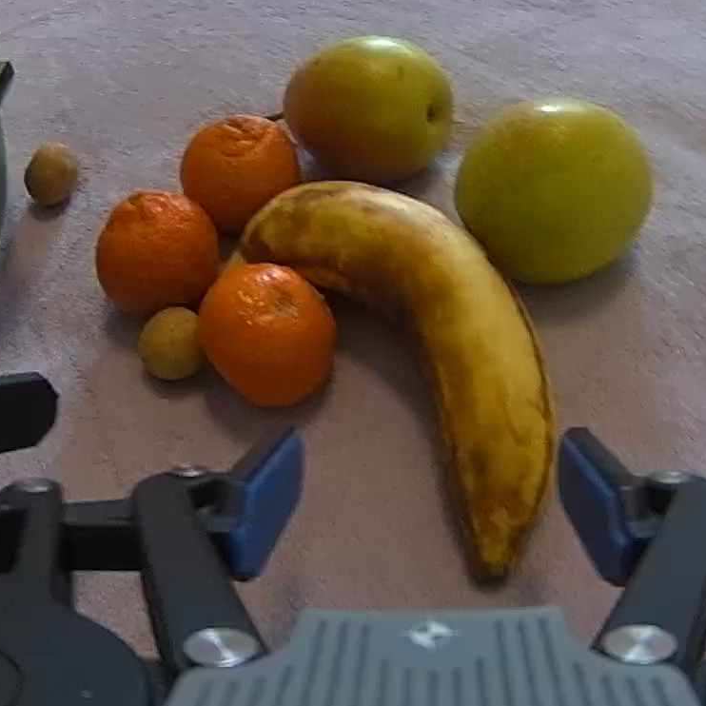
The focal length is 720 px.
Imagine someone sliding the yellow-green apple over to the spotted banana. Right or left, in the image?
left
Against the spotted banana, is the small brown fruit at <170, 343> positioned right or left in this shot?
left
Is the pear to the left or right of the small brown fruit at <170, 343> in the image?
right
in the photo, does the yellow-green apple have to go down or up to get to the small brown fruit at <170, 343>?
down
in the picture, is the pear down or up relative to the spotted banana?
up
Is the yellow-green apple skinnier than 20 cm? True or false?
true
